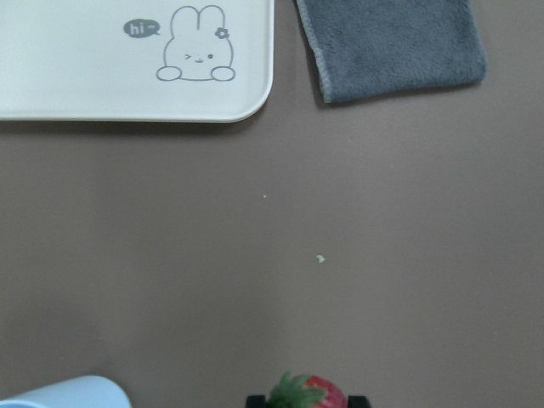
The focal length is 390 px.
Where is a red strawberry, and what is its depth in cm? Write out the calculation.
Position in the image: (301, 391)
Opposite edges: (273, 390), (339, 390)
Size in the image = 339 - 273 = 66 px
True size ≈ 2.7 cm
Depth = focal length · true size / size in the image = 390 · 2.7 / 66 = 16.0 cm
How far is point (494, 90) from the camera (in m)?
0.291
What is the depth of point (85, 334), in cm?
27.5
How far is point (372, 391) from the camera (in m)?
0.263
